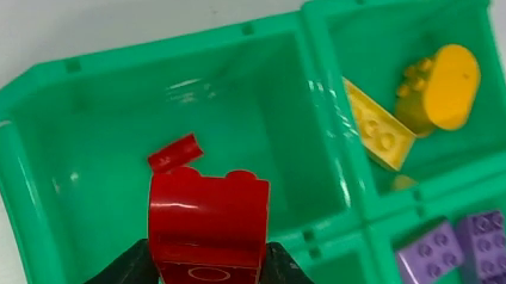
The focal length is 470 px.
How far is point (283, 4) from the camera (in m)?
0.328
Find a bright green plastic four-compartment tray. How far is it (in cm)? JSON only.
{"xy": [69, 131], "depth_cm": 28.7}
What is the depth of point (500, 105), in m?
0.327
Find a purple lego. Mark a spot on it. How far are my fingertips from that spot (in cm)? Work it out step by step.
Where the fingertips would meet: at (205, 251), depth: about 14.9 cm
Purple lego: at (433, 255), depth: about 32.6 cm
Forward = object depth - fingertip depth = 32.6 - 14.9 = 17.7 cm
Right of the fingertips: about 15.3 cm
Down from the fingertips: about 2.4 cm
Distance = sqrt(forward^2 + right^2 + down^2) = sqrt(17.7^2 + 15.3^2 + 2.4^2) = 23.5 cm
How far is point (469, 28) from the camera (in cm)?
33.0
